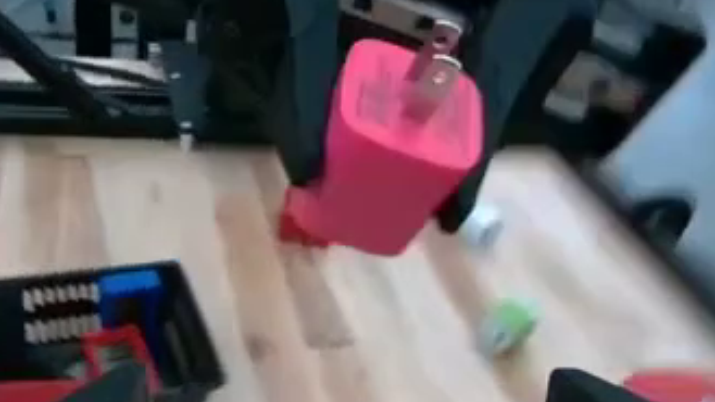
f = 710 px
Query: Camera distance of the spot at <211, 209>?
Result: Approx. 60.7 centimeters
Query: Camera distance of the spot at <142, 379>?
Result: Approx. 9.7 centimeters
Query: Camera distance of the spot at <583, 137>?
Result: Approx. 25.2 centimeters
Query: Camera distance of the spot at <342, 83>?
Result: Approx. 15.6 centimeters
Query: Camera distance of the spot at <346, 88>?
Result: Approx. 15.5 centimeters
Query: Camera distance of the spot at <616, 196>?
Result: Approx. 75.1 centimeters
